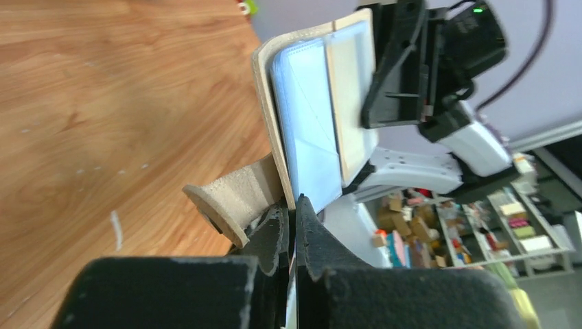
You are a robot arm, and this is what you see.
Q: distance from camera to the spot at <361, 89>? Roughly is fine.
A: 0.20 metres.
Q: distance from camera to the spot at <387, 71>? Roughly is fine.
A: 0.22 metres.
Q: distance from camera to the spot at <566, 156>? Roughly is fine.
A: 4.36 metres.
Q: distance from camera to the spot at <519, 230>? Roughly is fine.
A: 4.17 metres.
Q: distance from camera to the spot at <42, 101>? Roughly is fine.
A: 0.23 metres.
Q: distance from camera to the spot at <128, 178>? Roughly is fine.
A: 0.28 metres.
